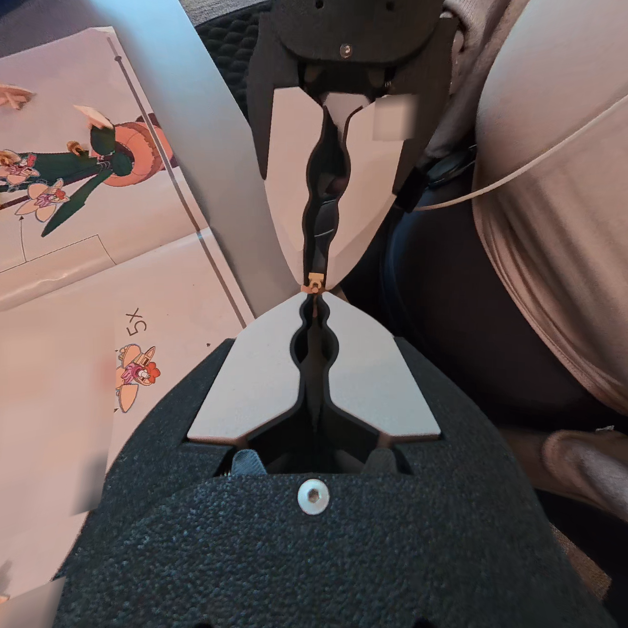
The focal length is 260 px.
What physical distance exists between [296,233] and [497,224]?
0.133m

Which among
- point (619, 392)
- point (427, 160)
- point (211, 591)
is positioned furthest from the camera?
point (427, 160)

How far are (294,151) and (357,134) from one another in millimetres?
30

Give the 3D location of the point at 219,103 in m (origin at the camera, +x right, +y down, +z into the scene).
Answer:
(-0.066, -0.147, 0.184)

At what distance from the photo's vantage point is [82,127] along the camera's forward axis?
0.175 meters

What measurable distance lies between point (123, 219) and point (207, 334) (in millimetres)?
89

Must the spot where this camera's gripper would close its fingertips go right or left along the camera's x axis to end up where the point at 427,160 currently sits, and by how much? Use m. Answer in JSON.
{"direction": "right", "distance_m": 0.094}

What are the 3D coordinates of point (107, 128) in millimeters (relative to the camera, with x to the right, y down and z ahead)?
(-137, -123, 175)

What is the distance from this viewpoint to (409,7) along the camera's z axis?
0.353ft

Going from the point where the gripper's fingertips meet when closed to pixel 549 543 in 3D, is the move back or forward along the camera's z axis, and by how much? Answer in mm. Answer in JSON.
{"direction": "back", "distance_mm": 98}

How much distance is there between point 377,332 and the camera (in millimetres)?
98

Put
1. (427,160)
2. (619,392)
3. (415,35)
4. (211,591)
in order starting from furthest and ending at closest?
1. (427,160)
2. (619,392)
3. (415,35)
4. (211,591)

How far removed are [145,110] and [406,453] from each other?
0.819 ft

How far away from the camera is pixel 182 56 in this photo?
19.5 cm

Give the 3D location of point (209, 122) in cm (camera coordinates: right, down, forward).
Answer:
(-7.1, -13.1, 17.9)

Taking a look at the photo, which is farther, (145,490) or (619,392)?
(619,392)

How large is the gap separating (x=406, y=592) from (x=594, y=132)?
172mm

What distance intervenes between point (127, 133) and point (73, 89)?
0.057 m

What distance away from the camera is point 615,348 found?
0.130m

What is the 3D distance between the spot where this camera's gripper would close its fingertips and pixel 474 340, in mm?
137

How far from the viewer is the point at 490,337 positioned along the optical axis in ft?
0.638

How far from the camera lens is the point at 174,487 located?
0.180ft

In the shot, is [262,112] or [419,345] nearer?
[262,112]

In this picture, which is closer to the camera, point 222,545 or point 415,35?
point 222,545

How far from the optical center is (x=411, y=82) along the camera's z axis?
114 mm

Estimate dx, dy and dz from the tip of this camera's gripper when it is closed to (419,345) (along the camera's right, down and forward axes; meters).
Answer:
(0.092, 0.037, 0.085)

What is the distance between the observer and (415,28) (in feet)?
0.355
